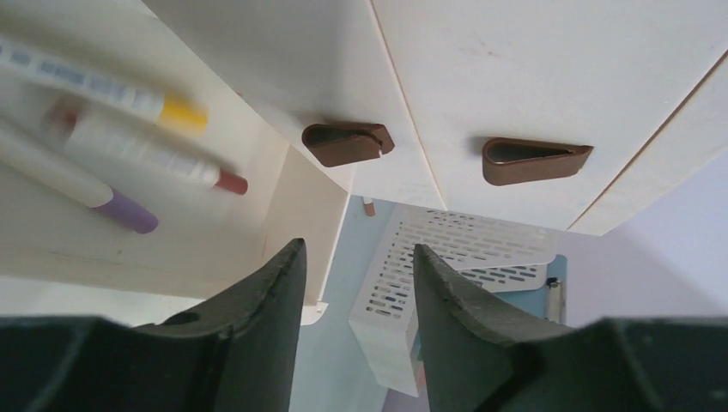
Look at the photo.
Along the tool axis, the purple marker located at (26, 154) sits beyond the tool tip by 3.5 cm.
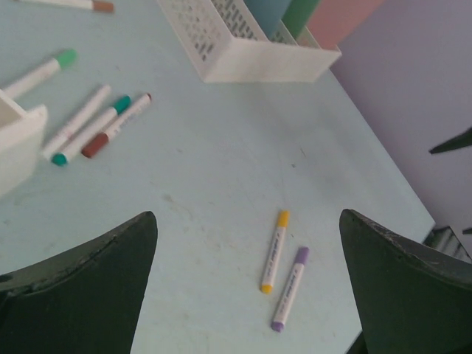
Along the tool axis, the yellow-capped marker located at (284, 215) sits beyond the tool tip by 15.8 cm.
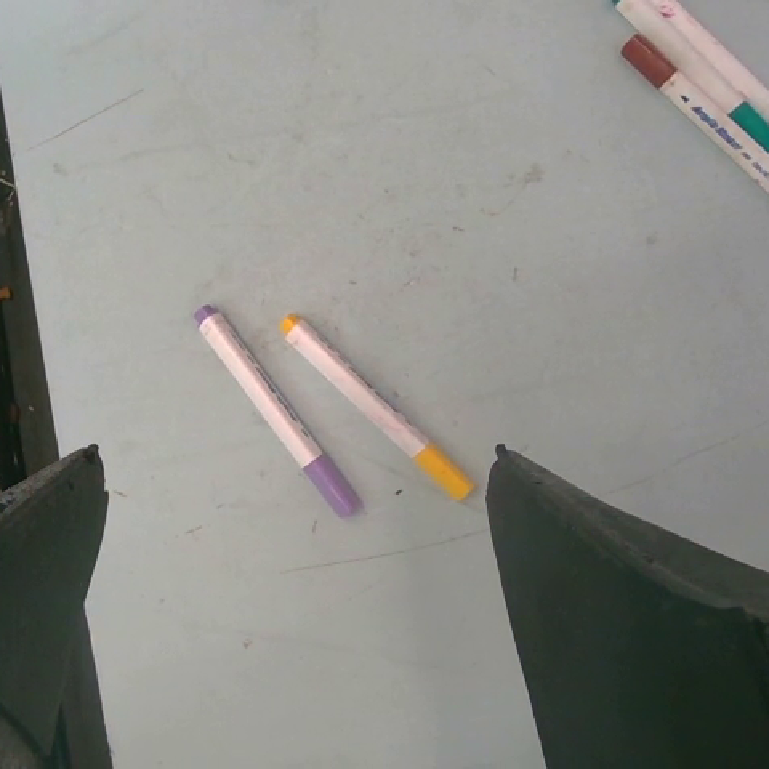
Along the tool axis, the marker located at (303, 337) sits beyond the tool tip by 14.9 cm.
